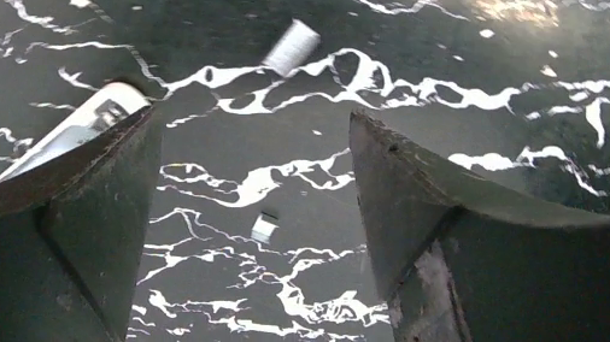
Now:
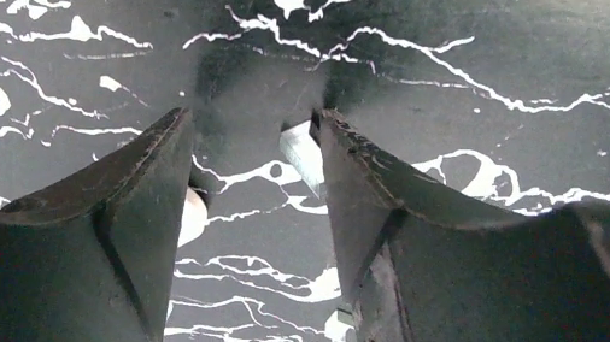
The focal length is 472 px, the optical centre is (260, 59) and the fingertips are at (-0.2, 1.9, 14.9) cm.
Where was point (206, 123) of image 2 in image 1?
[155, 34]
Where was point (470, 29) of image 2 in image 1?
out of view
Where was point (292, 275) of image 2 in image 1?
[223, 179]
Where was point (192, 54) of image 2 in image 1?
out of view
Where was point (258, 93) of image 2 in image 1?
[195, 4]
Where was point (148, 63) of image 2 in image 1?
out of view
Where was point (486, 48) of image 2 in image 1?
out of view
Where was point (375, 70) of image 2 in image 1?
out of view
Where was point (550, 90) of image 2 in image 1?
out of view
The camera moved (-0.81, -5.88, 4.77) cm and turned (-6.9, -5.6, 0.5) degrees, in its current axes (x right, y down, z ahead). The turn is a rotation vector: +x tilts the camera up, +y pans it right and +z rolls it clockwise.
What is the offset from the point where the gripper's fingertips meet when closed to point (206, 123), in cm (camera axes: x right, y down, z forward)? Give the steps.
In image 1: (155, 34)
Lens distortion: small
Without the rotation = (155, 34) rotated by (6.9, 5.6, -0.5) degrees = (201, -22)
Disparity in y = -22 - 123 = -145 px
Pixels from centre = -22 - 59 = -81 px
Depth = (focal length * move down - pixels from centre * move ahead) / disparity = (472 * (-5.88) - (-81) * 4.77) / (-145) = (-2775.36 - (-386.37)) / (-145) = -2388.99 / (-145) = 16.5 cm
Right of the camera = (x - centre x) * depth / focal length = (206 - 260) * 16.5 / 472 = -1.9 cm
Down from the camera = (y - centre y) * depth / focal length = (123 - 59) * 16.5 / 472 = 2.2 cm
Offset = (right, down, depth) - fingertips = (-1.9, 2.2, 16.5) - (-0.2, 1.9, 14.9) = (-1.7, 0.3, 1.6) cm
Would the fingertips close on that exact spot? maybe
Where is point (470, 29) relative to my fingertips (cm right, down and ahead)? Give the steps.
In image 1: out of view, so can't triangulate
Estimated depth ≈ 13.1 cm
Right of the camera = (x - centre x) * depth / focal length = (470 - 260) * 13.1 / 472 = 5.8 cm
Down from the camera = (y - centre y) * depth / focal length = (29 - 59) * 13.1 / 472 = -0.8 cm
Offset = (right, down, depth) - fingertips = (5.8, -0.8, 13.1) - (-0.2, 1.9, 14.9) = (6.0, -2.7, -1.8) cm
Would the fingertips close on that exact spot? no
